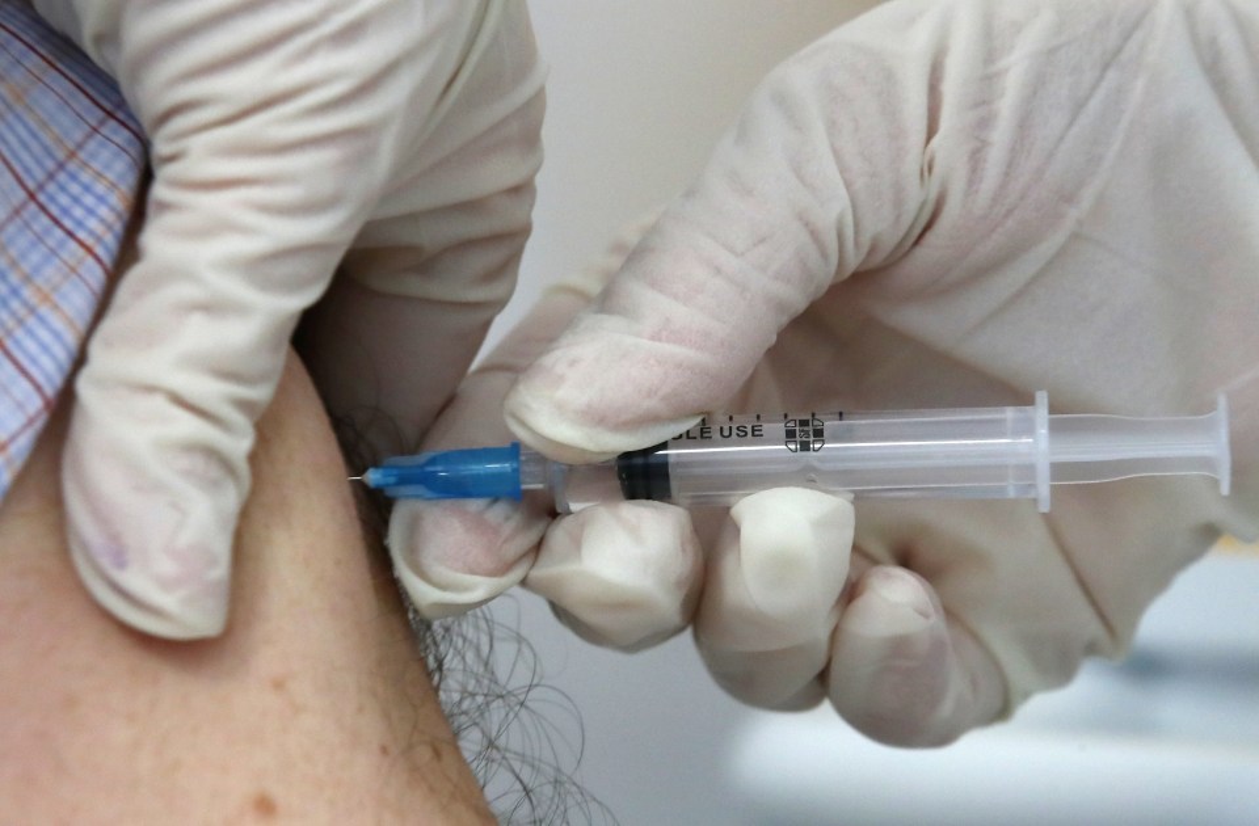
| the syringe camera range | 19.6 cm |
